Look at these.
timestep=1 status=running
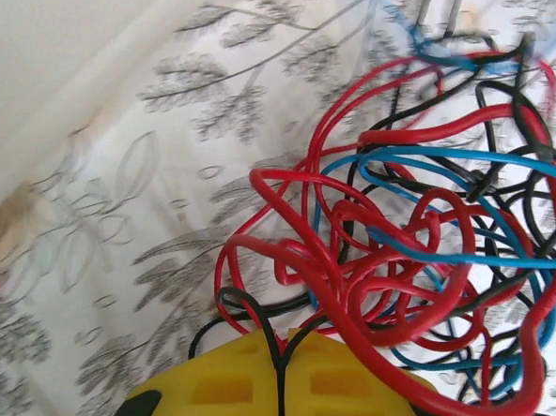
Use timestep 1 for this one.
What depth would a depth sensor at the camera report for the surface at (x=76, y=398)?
101 millimeters
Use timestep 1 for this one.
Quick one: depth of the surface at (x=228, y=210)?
111 millimeters
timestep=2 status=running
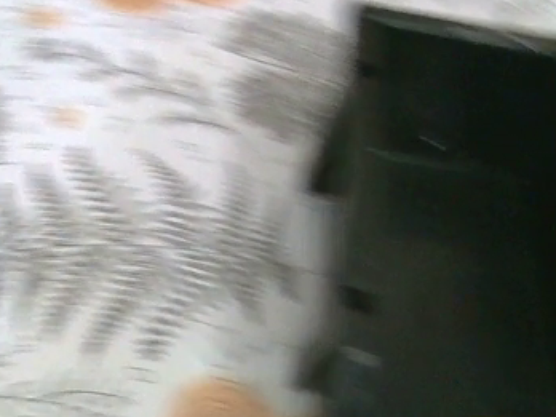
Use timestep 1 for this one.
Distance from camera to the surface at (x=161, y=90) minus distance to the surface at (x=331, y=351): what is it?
29 millimeters
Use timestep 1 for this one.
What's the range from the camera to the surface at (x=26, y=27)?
62 millimeters
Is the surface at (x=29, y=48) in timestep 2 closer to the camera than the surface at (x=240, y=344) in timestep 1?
no
